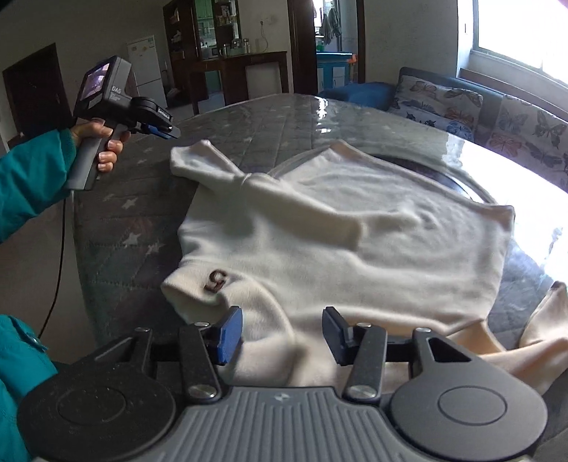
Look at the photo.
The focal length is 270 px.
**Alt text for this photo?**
A crumpled cream cloth lies on a dark, shiny table in a living space, with a black gripper in front and a teal-sleeved arm holding a device at the left.

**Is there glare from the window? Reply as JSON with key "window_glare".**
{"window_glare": true}

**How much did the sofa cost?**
I can't tell the sofa's price from a photo.

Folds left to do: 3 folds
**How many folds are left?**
There are 3 folds left to do.

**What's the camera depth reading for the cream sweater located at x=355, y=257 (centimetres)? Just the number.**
23.0

